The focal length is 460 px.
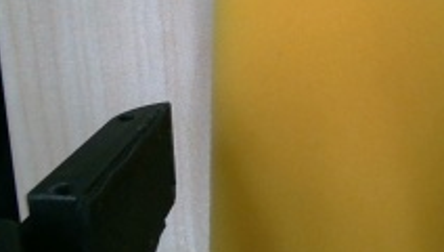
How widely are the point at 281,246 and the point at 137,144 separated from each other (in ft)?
0.157

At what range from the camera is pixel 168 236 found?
15.2cm

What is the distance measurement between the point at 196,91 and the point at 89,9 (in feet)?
0.155

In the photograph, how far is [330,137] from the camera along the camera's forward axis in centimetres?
10.8

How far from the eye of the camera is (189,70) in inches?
6.05

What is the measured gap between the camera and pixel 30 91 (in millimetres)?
164

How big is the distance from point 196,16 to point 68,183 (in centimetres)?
9.6

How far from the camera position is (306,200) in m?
0.109

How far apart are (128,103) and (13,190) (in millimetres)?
133

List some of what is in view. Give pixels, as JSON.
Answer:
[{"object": "sponge", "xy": [352, 103]}]

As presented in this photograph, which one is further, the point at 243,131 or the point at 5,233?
the point at 243,131

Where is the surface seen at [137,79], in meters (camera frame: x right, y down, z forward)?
(-0.027, -0.016, 0.157)

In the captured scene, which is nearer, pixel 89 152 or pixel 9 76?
pixel 89 152

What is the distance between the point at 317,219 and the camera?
0.109 meters

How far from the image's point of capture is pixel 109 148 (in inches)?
3.16

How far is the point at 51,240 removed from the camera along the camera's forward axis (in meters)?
0.068

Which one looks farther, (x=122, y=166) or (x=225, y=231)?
(x=225, y=231)

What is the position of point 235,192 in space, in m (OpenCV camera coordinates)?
(0.004, 0.016, 0.113)
